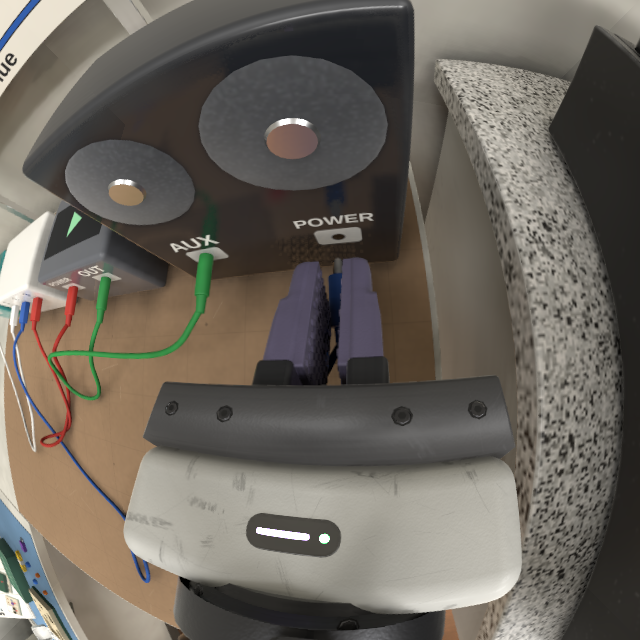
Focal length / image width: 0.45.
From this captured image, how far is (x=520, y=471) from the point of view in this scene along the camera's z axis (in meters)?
0.117

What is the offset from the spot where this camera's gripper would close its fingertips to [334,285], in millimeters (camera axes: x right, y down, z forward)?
(-1, -4, 7)

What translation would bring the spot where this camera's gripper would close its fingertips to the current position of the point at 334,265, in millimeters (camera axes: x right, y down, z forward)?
(0, -15, 12)

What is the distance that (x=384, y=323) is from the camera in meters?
0.179

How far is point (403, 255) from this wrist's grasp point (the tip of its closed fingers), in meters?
0.079

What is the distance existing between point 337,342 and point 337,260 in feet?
0.135

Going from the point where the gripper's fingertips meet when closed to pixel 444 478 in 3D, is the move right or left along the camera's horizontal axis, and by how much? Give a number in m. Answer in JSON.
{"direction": "right", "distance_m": 0.017}

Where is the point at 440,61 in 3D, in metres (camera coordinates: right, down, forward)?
(0.103, -0.222, 0.161)

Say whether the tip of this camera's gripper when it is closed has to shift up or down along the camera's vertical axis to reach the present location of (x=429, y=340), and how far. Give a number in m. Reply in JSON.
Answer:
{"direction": "down", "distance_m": 0.025}

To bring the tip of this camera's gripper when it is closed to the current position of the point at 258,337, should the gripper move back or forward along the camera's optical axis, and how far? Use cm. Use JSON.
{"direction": "forward", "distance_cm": 6.3}

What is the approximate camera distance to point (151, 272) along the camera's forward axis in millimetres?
199

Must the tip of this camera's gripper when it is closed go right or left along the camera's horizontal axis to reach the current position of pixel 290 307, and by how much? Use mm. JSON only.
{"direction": "left", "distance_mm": 18}

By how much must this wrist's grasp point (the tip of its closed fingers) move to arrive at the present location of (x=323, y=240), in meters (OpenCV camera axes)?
(-0.006, -0.031, 0.022)

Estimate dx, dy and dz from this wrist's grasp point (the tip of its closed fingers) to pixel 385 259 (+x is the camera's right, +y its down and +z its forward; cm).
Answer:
(3.4, -2.6, 4.8)

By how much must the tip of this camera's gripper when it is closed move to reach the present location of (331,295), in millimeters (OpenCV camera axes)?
(-2, 1, 8)

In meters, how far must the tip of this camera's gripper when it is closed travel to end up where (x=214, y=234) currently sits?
0.071

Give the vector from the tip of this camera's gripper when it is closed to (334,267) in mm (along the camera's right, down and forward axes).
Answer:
(0, -14, 12)

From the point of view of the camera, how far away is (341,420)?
6.2cm
